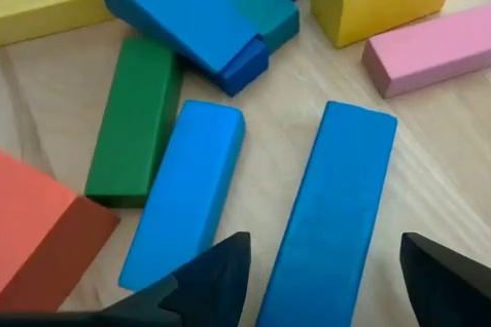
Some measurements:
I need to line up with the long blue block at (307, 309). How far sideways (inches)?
0.3 inches left
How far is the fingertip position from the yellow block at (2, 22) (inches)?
7.1 inches
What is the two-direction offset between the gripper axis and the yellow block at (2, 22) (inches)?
5.8 inches left and 2.9 inches up
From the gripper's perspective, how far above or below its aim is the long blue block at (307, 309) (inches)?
0.8 inches down
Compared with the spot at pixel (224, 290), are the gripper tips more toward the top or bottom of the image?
top
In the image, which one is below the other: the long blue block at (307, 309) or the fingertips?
the long blue block at (307, 309)
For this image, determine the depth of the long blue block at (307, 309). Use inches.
4.3 inches
